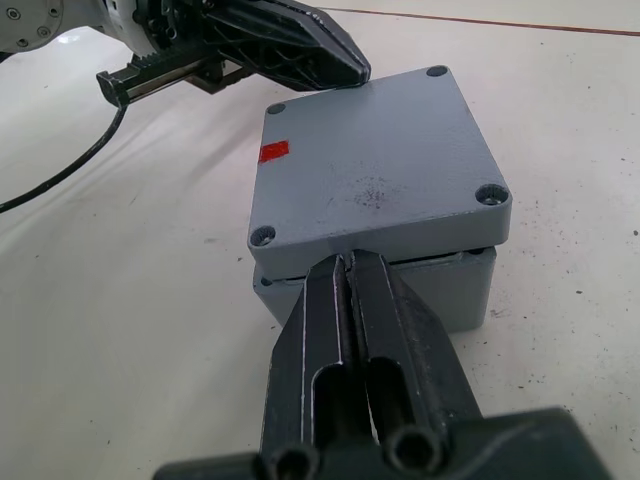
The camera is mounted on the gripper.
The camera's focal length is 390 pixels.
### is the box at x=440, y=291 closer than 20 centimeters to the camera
Yes.

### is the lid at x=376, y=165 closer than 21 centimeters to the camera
Yes.

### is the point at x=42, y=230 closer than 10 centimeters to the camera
No.

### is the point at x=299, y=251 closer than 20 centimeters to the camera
Yes.

